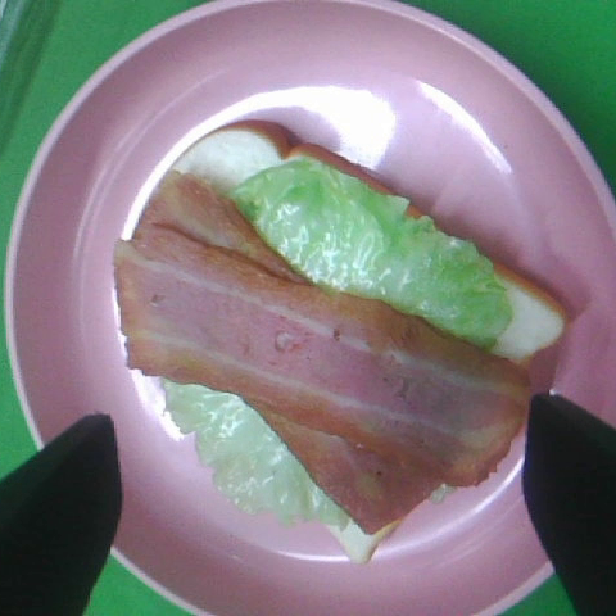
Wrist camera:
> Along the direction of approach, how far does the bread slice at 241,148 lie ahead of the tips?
3.9 inches
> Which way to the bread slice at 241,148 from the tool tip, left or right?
Left
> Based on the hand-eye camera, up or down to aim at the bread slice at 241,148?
Up
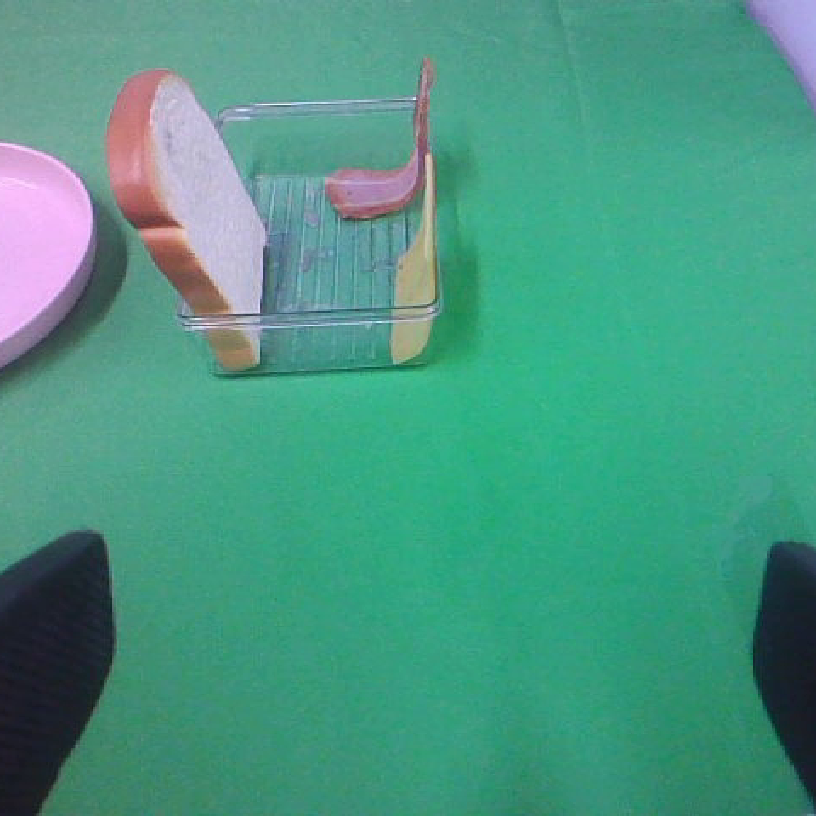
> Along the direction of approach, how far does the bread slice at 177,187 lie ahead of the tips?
11.7 inches
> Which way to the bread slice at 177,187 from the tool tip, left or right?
Left
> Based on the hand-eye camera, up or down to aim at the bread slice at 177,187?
Up
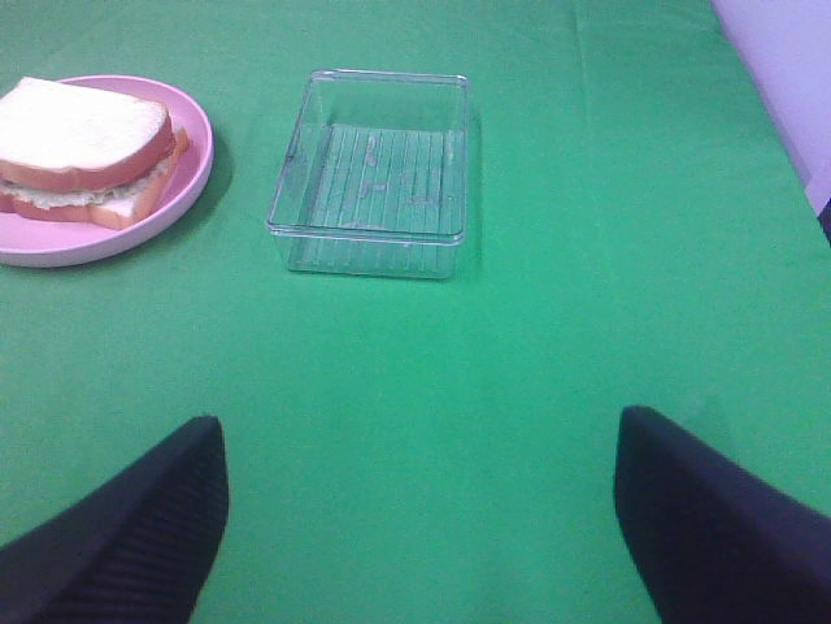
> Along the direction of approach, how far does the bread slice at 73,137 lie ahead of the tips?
14.8 inches
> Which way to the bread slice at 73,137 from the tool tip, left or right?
Left
